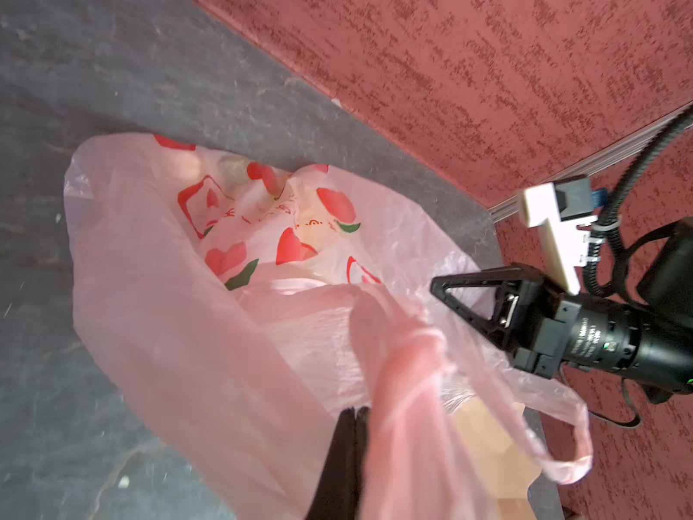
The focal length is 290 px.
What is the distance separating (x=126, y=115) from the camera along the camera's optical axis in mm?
325

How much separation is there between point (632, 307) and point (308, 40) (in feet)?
1.853

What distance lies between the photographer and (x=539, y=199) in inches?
8.95

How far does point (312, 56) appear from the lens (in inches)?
20.85

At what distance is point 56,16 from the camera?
315 millimetres

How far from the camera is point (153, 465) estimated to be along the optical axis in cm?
24.3

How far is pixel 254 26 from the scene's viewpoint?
0.492 meters

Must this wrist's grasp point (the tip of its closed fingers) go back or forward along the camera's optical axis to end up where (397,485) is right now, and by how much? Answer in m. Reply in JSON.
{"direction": "back", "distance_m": 0.025}

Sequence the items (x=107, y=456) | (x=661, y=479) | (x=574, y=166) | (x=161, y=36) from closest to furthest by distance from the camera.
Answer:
(x=107, y=456), (x=161, y=36), (x=661, y=479), (x=574, y=166)

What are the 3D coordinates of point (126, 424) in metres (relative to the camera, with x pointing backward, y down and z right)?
(-0.242, 0.124, -0.178)

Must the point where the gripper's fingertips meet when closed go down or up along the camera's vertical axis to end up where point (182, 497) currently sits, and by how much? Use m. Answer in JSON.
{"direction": "down", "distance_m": 0.134}

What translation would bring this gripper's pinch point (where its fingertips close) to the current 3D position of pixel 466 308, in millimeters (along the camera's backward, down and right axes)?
(-176, -8, 110)

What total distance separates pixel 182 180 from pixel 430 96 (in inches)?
19.82

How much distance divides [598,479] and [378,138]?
32.76 inches

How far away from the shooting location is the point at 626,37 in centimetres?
49.1

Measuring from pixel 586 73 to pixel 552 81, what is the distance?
0.195 ft

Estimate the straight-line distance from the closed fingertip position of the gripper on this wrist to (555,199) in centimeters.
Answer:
22.9

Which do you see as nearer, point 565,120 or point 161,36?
point 161,36

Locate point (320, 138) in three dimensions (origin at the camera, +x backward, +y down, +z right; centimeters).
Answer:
(-51.3, -19.9, -4.4)

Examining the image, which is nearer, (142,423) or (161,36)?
(142,423)

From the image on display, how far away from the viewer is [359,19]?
47.8cm

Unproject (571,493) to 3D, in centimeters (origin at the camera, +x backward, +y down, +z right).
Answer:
(-63.9, 48.8, 50.5)

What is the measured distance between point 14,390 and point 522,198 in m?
0.405

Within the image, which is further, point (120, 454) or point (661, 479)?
point (661, 479)

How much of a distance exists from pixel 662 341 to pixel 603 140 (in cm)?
70.0

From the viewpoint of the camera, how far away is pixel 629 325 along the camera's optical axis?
0.728 ft

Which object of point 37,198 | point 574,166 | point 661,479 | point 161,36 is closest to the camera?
point 37,198
